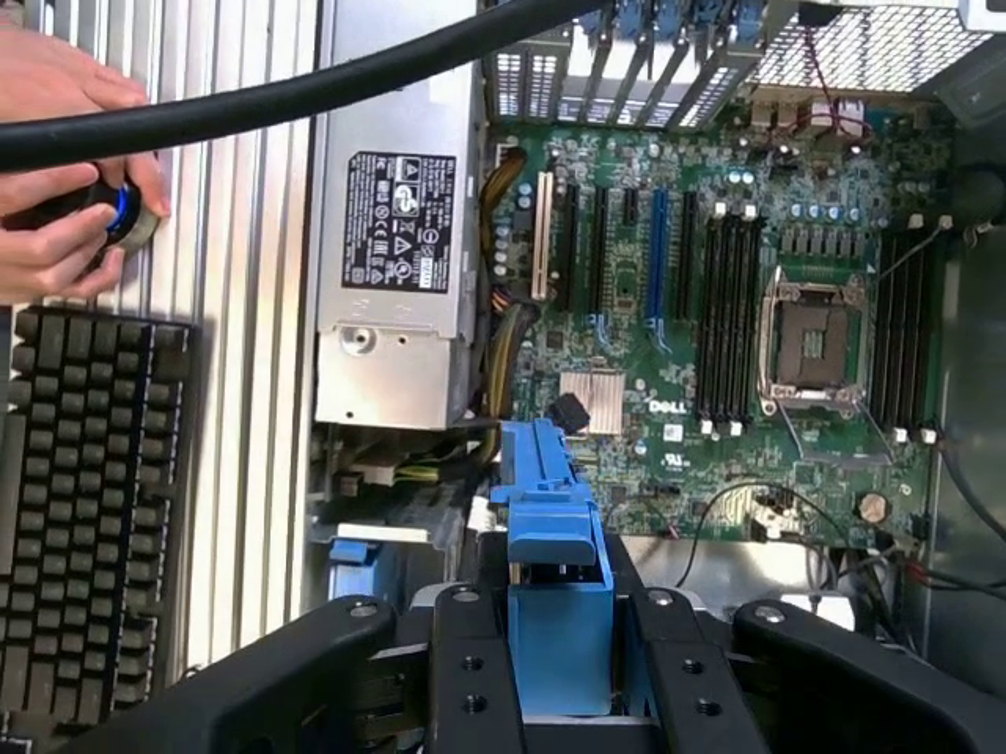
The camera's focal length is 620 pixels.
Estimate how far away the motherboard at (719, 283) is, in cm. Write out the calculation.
Real size: about 29.9 cm
Endpoints: (713, 536), (723, 120)
Size in the image = sqrt((723 - 713)^2 + (536 - 120)^2) = 416 px
Distance from the camera = focal length * real size / size in the image = 620 * 29.9 / 416 = 44.6 cm
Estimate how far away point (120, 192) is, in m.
0.434
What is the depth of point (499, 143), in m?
0.432
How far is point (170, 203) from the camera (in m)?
0.465
